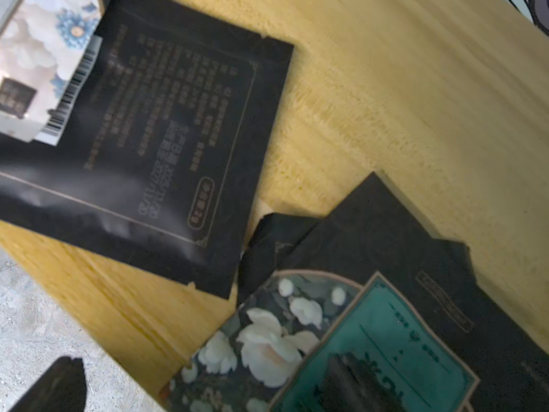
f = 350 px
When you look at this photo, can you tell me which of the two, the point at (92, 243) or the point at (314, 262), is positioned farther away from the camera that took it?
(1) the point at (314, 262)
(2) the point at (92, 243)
(1)
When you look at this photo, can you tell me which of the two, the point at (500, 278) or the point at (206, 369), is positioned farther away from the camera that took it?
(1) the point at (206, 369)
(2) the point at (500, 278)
(2)
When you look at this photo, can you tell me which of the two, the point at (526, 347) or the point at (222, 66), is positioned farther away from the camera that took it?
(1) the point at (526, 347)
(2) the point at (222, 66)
(1)
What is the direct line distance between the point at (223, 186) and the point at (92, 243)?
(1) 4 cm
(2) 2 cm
(1)
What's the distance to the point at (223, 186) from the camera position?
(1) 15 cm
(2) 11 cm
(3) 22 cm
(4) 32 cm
(2)
